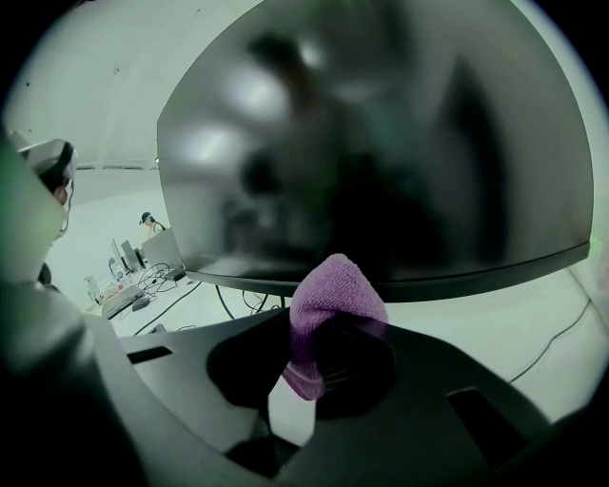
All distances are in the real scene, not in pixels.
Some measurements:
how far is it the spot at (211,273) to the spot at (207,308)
23 centimetres

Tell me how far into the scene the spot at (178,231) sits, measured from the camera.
21 centimetres

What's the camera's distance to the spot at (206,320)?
30 centimetres

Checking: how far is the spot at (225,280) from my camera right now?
19 centimetres

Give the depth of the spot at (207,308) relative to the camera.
34 centimetres

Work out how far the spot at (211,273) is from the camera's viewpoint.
20 centimetres

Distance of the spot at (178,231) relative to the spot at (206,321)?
24 centimetres

